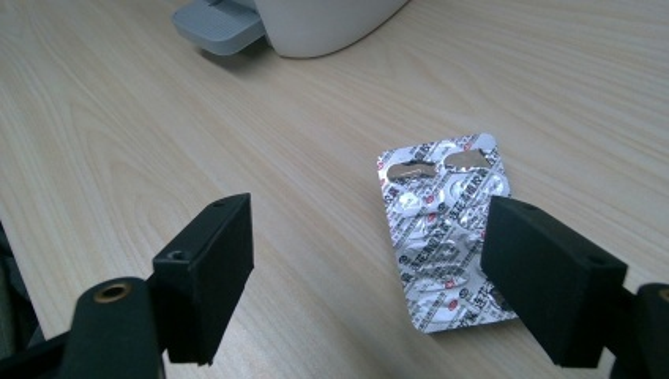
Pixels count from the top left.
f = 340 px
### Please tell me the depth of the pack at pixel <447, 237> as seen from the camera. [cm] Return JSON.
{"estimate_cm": 15.2}

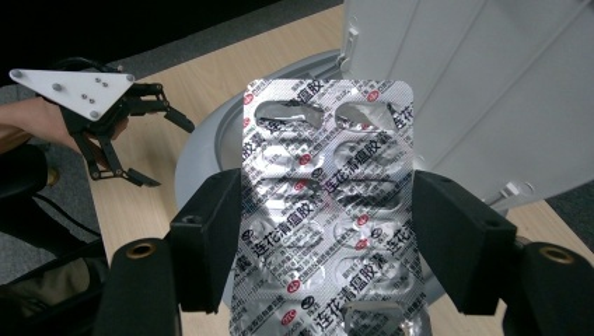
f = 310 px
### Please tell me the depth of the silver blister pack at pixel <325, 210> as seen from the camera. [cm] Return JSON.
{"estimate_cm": 8.6}

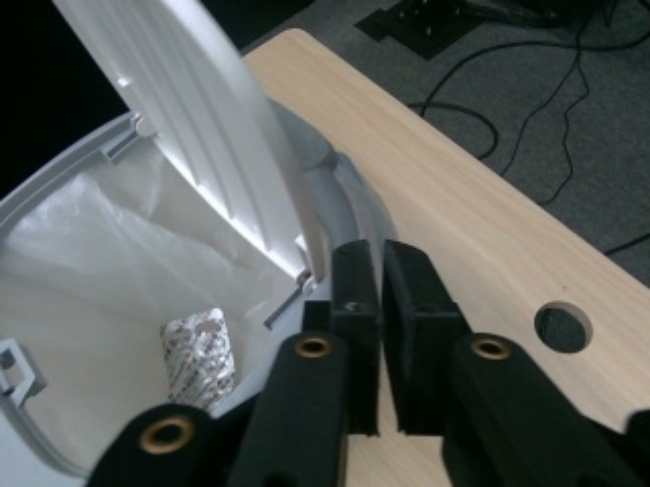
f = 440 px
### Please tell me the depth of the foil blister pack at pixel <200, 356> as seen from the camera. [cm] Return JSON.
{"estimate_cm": 30.8}

